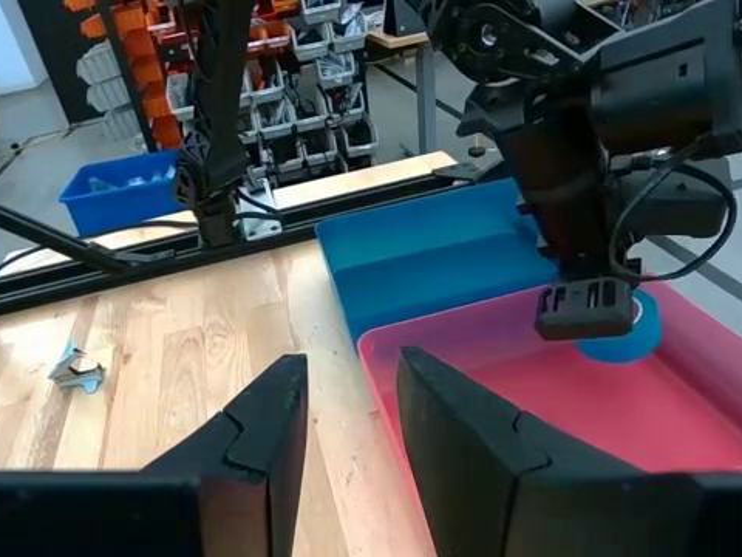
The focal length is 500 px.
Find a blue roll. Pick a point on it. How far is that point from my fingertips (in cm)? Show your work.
Where the fingertips would meet: at (349, 365), depth: about 10.9 cm
Blue roll: at (625, 348), depth: about 38.7 cm
Forward = object depth - fingertip depth = 38.7 - 10.9 = 27.8 cm
Right of the fingertips: about 24.3 cm
Down from the fingertips: about 3.5 cm
Total distance = sqrt(forward^2 + right^2 + down^2) = sqrt(27.8^2 + 24.3^2 + 3.5^2) = 37.1 cm
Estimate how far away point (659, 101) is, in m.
0.25
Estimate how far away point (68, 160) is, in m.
3.77
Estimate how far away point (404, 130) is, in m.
3.16
